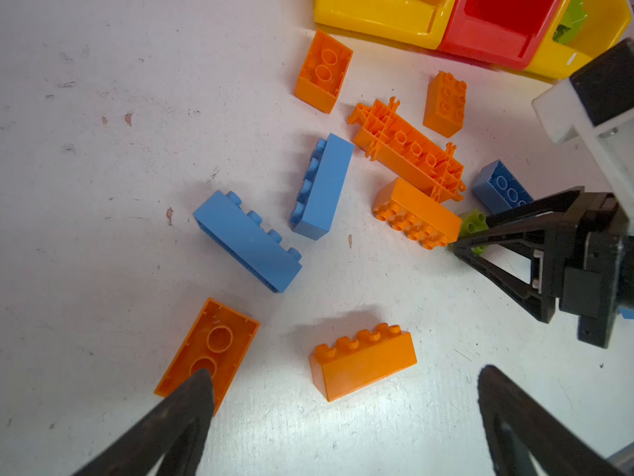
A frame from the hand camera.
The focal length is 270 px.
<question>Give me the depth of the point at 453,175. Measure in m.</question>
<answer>0.221 metres</answer>
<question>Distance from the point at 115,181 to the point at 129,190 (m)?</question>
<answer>0.009 metres</answer>
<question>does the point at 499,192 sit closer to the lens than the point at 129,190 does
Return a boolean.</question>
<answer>false</answer>
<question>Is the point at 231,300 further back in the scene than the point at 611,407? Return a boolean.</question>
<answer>false</answer>
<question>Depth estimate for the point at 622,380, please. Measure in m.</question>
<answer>0.267 metres</answer>
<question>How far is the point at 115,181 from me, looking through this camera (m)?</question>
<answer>0.174 metres</answer>
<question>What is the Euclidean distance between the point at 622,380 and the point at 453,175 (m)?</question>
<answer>0.302 metres</answer>
